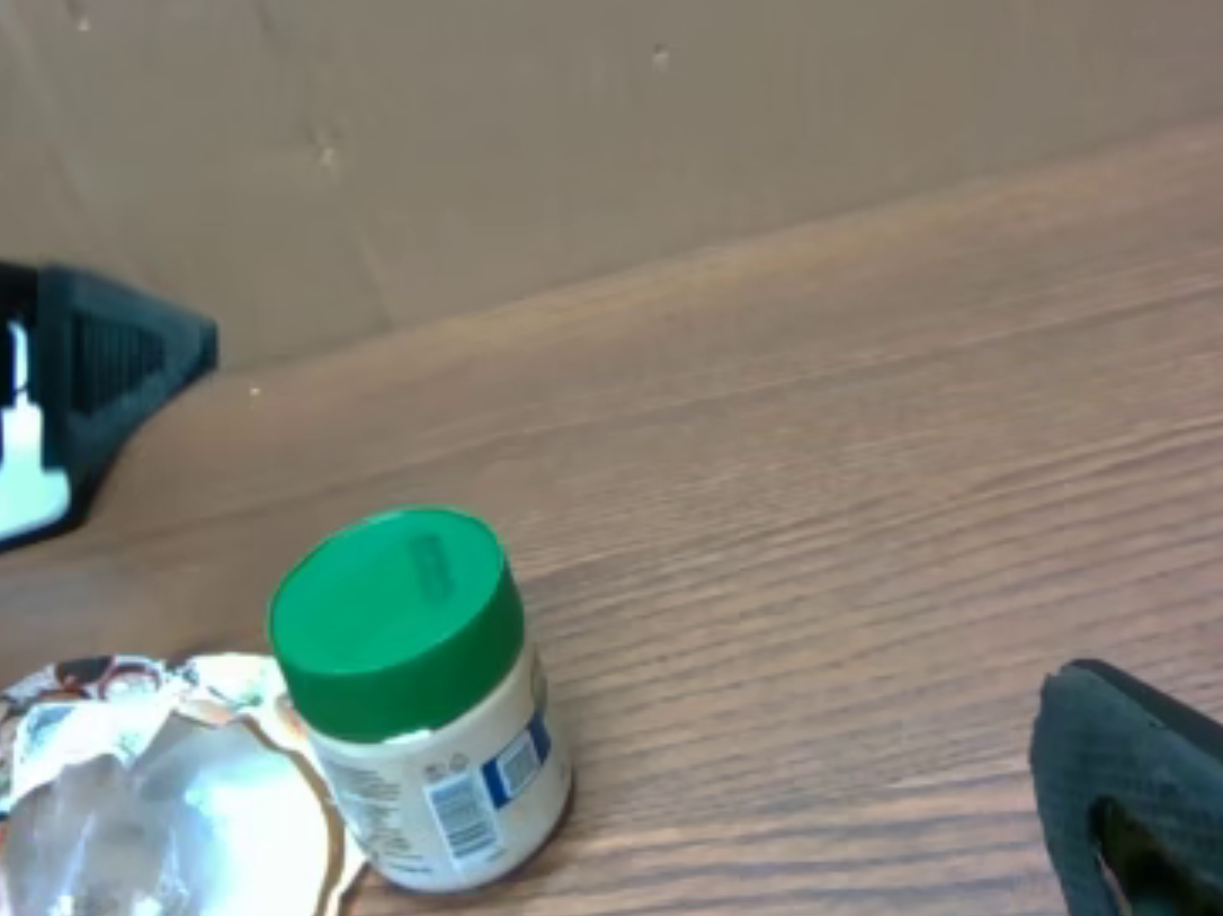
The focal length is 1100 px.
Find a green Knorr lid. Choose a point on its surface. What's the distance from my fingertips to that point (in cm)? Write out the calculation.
Where the fingertips would meet: at (511, 712), depth ≈ 9.5 cm
Green Knorr lid: at (400, 606), depth ≈ 28.3 cm
Forward = object depth - fingertip depth = 28.3 - 9.5 = 18.8 cm
Right of the fingertips ≈ -2.9 cm
Down from the fingertips ≈ 4.2 cm
Distance = √(forward² + right² + down²) = √(18.8² + (-2.9)² + 4.2²) = 19.5 cm
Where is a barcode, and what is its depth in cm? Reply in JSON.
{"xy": [461, 802], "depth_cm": 28.1}
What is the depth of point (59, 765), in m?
0.334
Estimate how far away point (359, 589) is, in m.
0.293
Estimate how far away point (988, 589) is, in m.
0.341
